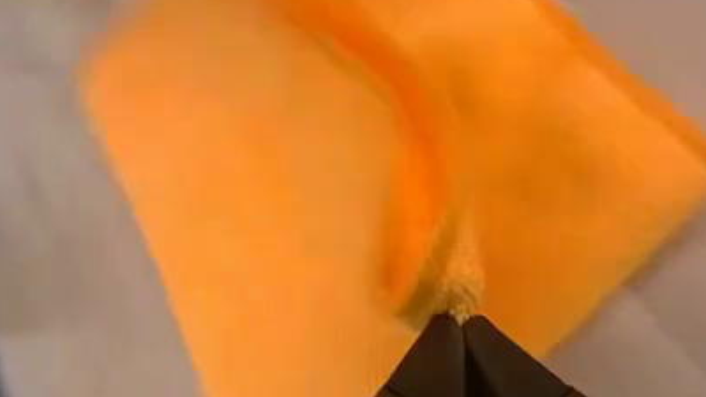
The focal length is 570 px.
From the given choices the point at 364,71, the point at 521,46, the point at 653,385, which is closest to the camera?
the point at 653,385

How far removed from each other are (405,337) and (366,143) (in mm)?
67

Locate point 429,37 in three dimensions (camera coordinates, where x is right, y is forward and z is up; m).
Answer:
(0.026, 0.188, 0.052)

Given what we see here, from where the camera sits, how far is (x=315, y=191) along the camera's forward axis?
20.4cm

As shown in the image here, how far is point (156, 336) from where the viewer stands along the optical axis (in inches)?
9.12

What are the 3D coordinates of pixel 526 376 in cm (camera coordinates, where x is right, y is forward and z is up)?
(2.4, 7.6, -2.5)

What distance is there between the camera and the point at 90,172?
0.274m

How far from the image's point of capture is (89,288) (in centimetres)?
25.8

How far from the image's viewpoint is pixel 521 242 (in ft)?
0.522

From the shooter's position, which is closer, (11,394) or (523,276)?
(523,276)

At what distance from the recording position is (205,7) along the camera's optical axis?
25.3 cm

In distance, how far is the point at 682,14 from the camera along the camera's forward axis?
152mm

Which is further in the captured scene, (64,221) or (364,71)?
(64,221)

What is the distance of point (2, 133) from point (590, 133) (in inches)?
11.65

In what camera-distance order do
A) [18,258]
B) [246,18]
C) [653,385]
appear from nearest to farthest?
[653,385], [246,18], [18,258]

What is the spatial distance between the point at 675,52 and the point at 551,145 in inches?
1.63

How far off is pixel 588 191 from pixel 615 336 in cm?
4.0

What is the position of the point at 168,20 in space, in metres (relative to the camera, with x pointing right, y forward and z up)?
(-0.079, 0.264, 0.077)

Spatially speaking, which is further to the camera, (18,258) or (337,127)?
(18,258)

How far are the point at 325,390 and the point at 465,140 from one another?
0.092 m

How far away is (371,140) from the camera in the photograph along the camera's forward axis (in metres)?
0.196

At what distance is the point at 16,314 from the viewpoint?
0.922 feet

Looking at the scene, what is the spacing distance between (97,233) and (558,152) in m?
0.200
